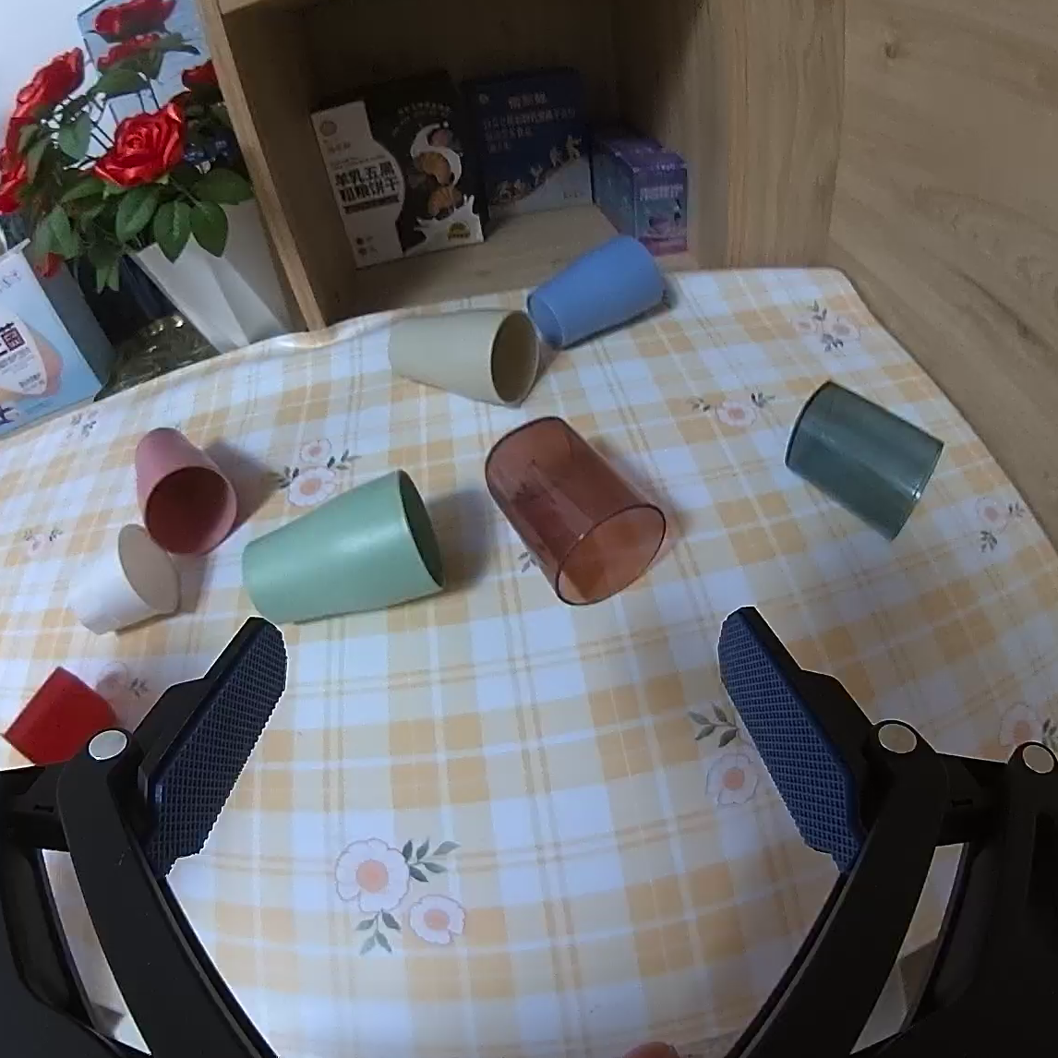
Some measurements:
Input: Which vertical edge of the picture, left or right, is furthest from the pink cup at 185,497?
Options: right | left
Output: right
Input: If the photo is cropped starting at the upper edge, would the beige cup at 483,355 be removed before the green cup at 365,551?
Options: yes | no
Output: yes
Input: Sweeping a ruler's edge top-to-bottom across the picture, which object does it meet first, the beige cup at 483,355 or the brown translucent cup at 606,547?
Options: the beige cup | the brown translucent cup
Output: the beige cup
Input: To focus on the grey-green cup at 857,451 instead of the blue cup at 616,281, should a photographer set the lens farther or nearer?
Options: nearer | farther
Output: nearer
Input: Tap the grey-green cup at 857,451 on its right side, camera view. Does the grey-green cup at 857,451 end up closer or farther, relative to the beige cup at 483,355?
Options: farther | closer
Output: closer
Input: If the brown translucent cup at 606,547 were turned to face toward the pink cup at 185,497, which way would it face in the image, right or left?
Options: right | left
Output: left
